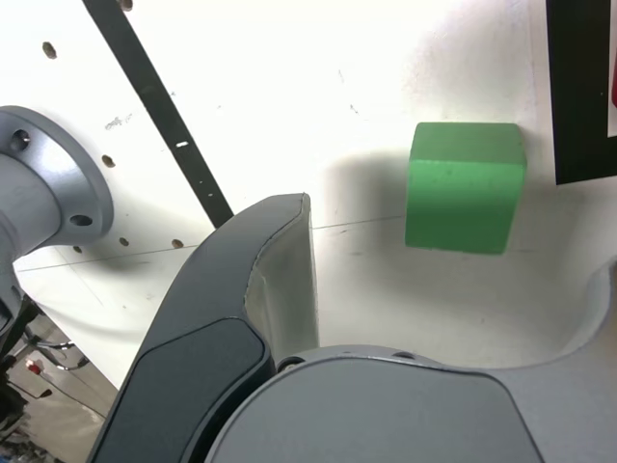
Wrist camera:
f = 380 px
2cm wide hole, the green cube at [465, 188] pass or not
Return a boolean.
false
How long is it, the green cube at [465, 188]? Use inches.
Best guess, 2.2in.
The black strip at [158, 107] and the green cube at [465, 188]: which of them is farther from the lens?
The black strip.
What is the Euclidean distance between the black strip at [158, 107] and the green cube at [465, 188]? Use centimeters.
Looks like 16.4cm.
